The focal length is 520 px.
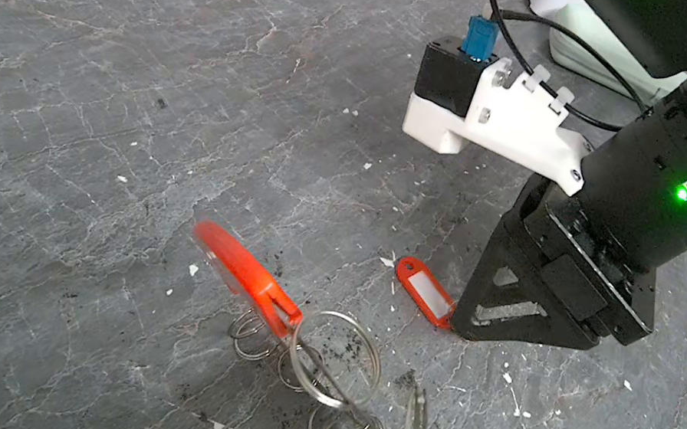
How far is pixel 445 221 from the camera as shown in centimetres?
35.4

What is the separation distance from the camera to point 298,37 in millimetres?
437

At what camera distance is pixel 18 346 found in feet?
0.814

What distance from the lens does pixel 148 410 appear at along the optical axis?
0.801 ft

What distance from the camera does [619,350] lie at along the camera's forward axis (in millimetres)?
325

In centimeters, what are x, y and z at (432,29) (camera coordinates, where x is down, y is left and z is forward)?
(-17.6, -9.2, 50.5)

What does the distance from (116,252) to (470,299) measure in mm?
185

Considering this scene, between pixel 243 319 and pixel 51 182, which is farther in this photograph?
pixel 51 182

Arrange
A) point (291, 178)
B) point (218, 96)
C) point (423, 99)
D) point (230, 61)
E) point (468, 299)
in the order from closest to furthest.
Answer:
point (423, 99) < point (468, 299) < point (291, 178) < point (218, 96) < point (230, 61)

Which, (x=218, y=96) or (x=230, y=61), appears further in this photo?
(x=230, y=61)

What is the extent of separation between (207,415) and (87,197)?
13.2 centimetres

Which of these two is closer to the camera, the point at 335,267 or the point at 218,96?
the point at 335,267

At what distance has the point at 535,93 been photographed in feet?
0.743

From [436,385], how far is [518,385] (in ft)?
0.170

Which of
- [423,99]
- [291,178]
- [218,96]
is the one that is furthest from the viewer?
[218,96]

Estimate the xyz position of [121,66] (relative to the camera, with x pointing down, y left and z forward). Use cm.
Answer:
(-9.5, 14.7, 36.5)

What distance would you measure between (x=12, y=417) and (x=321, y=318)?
0.446 feet

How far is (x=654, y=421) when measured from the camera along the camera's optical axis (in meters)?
0.299

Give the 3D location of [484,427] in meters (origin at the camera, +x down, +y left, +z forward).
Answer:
(0.105, -0.076, 0.273)

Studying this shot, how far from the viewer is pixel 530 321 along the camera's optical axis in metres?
0.253

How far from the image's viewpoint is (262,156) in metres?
0.347

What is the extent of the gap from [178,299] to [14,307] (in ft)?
0.224

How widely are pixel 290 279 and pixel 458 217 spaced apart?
0.427ft
